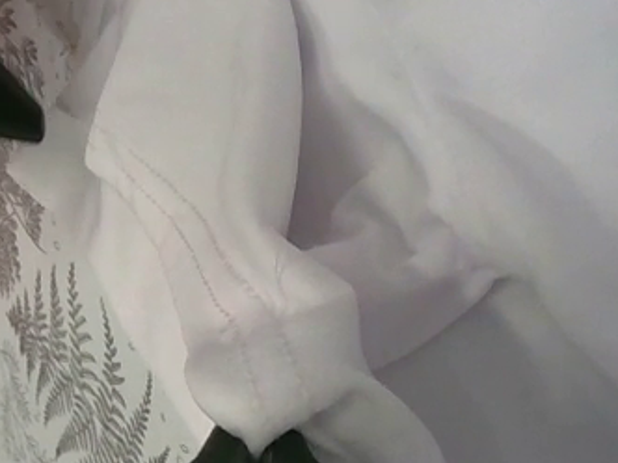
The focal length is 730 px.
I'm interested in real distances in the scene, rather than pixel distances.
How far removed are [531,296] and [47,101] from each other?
0.782ft

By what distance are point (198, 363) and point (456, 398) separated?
60mm

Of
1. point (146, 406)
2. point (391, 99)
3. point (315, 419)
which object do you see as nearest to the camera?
point (315, 419)

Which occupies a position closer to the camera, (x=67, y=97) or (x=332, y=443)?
(x=332, y=443)

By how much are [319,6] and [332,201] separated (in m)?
0.047

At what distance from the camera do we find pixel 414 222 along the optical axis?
0.526 ft

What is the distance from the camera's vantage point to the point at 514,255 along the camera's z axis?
0.145m

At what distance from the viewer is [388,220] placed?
166 mm

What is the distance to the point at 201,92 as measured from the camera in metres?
0.190

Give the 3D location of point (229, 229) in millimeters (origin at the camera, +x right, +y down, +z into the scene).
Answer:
(-17, 0, 161)

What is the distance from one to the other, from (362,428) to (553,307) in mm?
45

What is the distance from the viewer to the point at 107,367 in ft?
0.943

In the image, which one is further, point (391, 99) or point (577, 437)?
point (391, 99)

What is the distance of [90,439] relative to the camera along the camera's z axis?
0.304 meters

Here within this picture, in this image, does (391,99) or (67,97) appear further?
(67,97)

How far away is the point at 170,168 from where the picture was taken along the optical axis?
0.615 ft

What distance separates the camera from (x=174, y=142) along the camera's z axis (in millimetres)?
191

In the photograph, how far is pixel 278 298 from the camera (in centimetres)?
14.1

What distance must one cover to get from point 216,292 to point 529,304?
0.064 m

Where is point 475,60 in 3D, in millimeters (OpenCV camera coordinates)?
(34, -34, 156)

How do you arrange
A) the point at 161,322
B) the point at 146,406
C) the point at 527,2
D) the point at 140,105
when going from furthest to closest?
the point at 146,406 > the point at 161,322 > the point at 140,105 > the point at 527,2

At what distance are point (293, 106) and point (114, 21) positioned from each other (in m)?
0.102

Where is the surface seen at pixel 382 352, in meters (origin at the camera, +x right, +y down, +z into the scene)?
(0.016, 0.027, 0.163)
